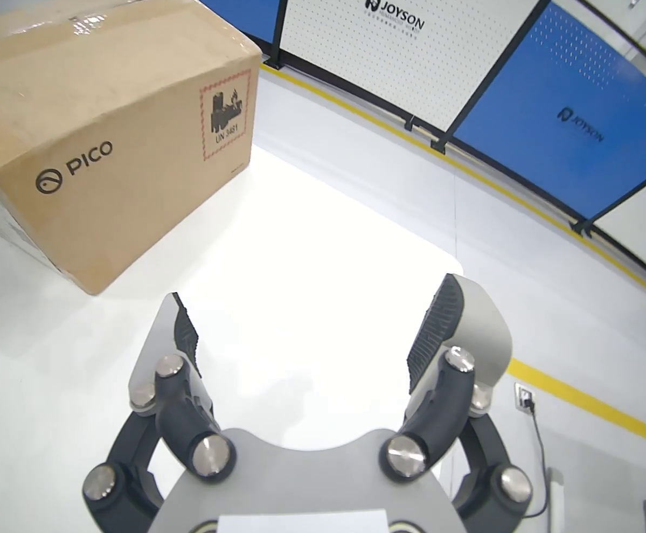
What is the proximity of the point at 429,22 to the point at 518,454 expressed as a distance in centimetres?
234.5

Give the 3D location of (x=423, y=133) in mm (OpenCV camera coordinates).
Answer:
(809, -1062, 2120)

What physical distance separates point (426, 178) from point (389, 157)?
28.8 centimetres

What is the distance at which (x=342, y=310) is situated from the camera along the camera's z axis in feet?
1.12

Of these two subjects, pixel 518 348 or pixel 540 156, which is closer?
pixel 518 348

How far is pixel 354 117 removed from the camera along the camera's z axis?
1.94 m

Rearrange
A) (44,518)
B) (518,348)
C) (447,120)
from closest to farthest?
(44,518) → (518,348) → (447,120)

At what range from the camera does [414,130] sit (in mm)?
2108

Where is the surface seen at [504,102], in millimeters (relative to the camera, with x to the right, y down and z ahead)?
(1271, -1142, 1785)

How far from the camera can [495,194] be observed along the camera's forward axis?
195.5 centimetres

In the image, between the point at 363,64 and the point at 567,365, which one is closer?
the point at 567,365

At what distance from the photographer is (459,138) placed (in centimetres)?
206.4

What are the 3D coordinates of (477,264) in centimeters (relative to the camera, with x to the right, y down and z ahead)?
(85.5, 0.5, 145.7)

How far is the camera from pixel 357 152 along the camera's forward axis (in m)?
1.71

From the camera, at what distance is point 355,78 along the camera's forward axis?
6.537ft

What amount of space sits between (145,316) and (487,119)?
7.961ft

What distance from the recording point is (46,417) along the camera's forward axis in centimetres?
20.7

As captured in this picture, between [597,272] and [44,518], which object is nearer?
[44,518]

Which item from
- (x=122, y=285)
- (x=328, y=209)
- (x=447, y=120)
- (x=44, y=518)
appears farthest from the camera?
(x=447, y=120)

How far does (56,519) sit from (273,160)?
483 mm

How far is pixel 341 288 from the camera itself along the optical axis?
35.9 cm

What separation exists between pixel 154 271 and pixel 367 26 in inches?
87.56

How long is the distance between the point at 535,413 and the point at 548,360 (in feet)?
1.10
